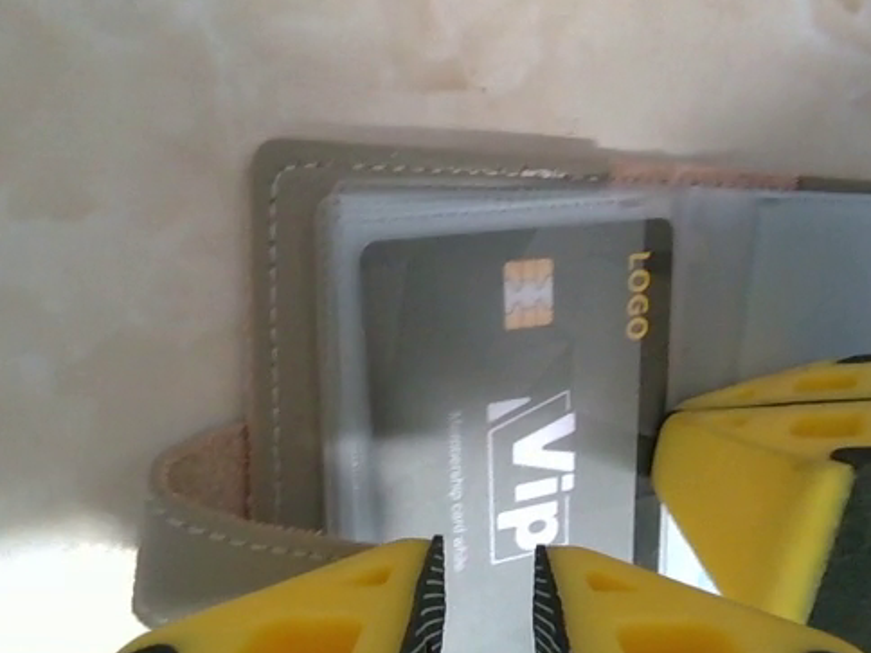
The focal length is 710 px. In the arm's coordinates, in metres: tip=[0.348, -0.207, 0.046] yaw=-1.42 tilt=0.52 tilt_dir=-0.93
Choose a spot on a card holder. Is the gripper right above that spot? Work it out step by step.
Card holder: pixel (290, 331)
Going straight down, the gripper lands at: (416, 492)
Gap right in the picture: about -0.019 m
Gap up in the picture: about 0.028 m
Picture right, in the arm's axes = (cos(yaw), sin(yaw)) = (cos(-1.42), sin(-1.42)) = (0.150, -0.989)
Picture up, in the arm's axes = (-sin(yaw), cos(yaw)) = (0.989, 0.150)
Move = gap right * picture right + gap up * picture up = -0.019 * (0.150, -0.989) + 0.028 * (0.989, 0.150) = (0.025, 0.023) m
New position = tip + move = (0.348, -0.207) + (0.025, 0.023) = (0.373, -0.184) m
Distance to move = sqrt(0.025^2 + 0.023^2) = 0.034 m
Lined up (within 0.02 m)? 0.034 >= 0.02, so no
